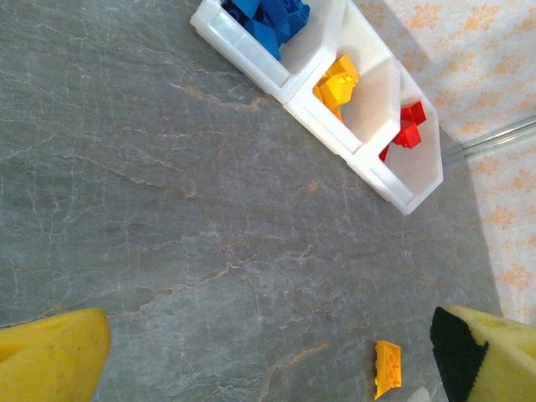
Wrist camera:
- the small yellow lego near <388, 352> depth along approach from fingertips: 18.9 cm
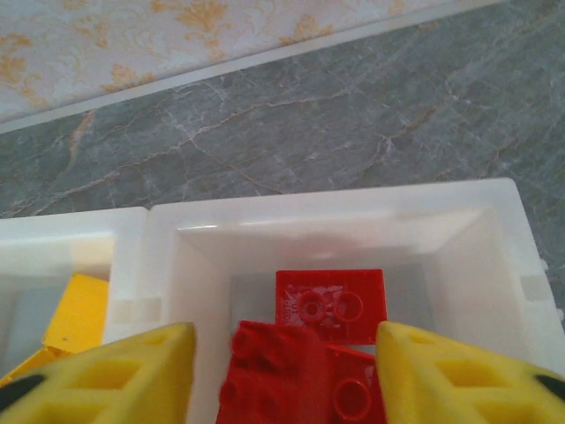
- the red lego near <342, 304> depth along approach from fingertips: 3.9 cm
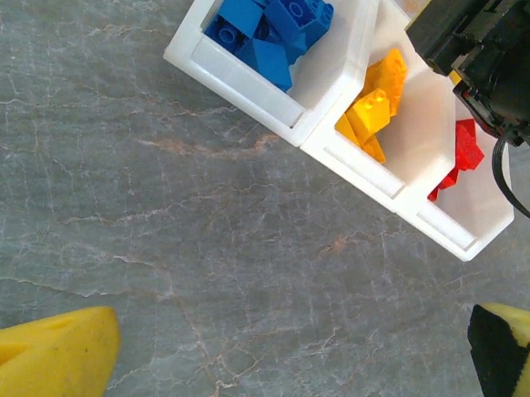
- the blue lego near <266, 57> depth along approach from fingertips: 23.4 cm
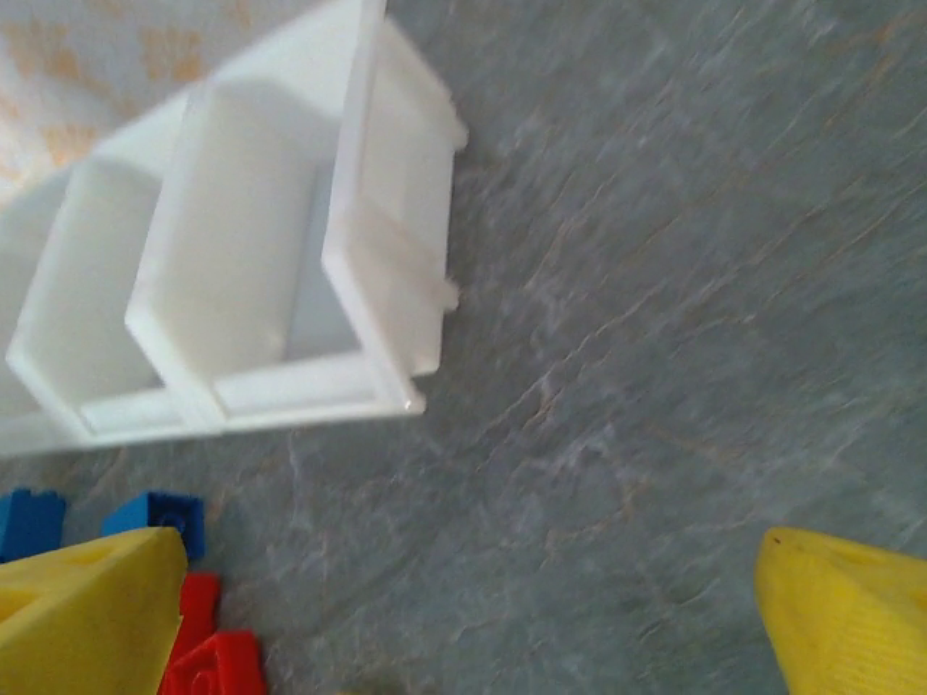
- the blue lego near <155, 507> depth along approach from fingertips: 15.0 cm
